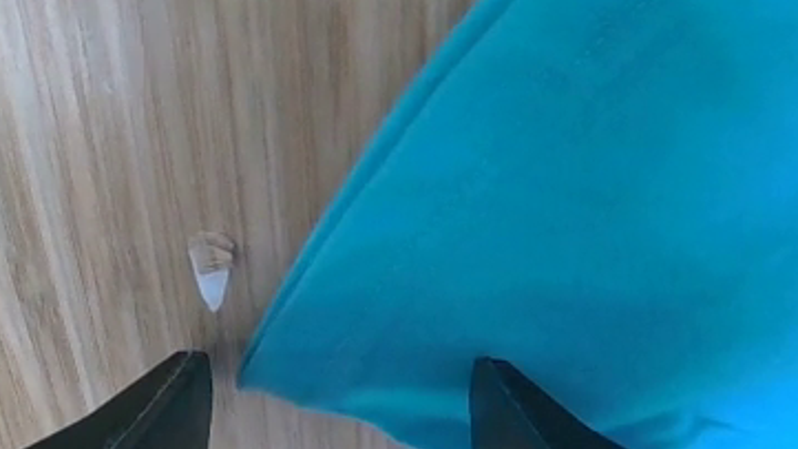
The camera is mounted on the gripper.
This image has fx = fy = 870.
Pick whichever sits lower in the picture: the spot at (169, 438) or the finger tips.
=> the spot at (169, 438)
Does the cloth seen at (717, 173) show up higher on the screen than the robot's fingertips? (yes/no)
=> yes
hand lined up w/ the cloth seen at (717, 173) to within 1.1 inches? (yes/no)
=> no
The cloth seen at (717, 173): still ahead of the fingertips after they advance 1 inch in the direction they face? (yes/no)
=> no
